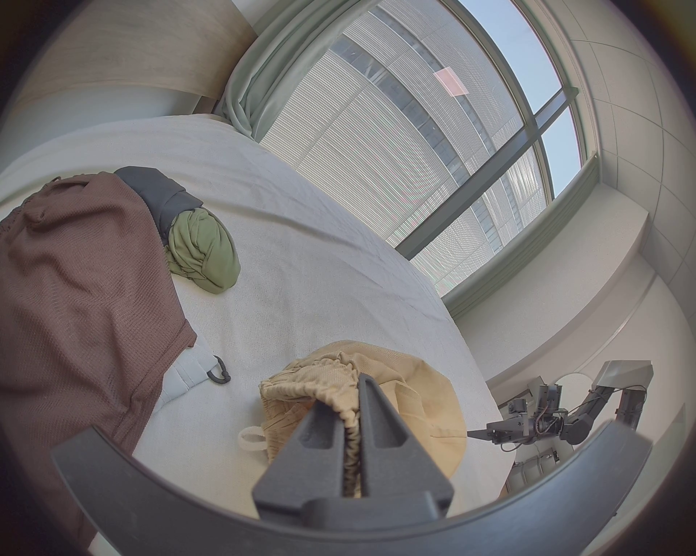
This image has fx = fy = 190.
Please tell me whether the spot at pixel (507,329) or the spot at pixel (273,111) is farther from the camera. The spot at pixel (507,329).
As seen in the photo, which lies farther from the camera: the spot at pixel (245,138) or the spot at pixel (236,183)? Farther: the spot at pixel (245,138)
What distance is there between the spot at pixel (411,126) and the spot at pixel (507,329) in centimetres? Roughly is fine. About 196 cm apart.
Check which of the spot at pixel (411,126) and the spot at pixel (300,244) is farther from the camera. Farther: the spot at pixel (411,126)
